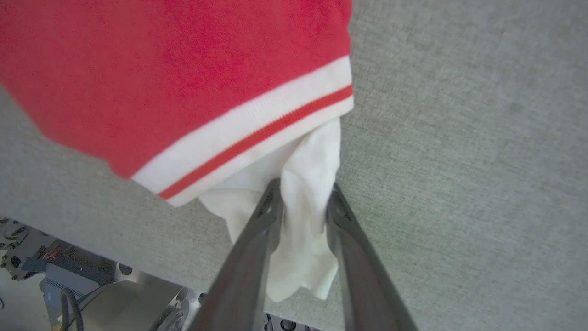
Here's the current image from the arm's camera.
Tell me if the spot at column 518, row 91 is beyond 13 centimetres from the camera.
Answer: no
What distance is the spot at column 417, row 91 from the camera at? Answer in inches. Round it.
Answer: Roughly 3 inches from the viewpoint.
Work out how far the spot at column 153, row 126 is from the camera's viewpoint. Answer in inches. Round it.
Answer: 4 inches from the camera.
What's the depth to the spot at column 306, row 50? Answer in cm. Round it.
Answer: The depth is 8 centimetres.
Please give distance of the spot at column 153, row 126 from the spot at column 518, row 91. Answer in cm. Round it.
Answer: It comes to 14 centimetres.
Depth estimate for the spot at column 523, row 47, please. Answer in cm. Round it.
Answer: The camera is 8 centimetres from the spot at column 523, row 47.
